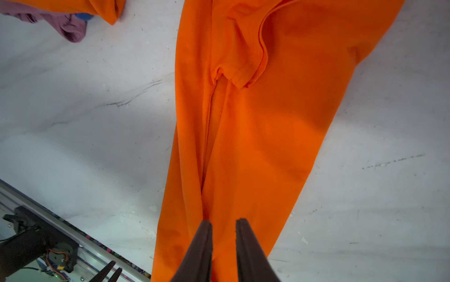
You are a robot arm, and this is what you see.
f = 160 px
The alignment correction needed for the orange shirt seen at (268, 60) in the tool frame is 5 cm to the right and 8 cm up.
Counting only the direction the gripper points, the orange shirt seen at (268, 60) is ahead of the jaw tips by 12 cm.
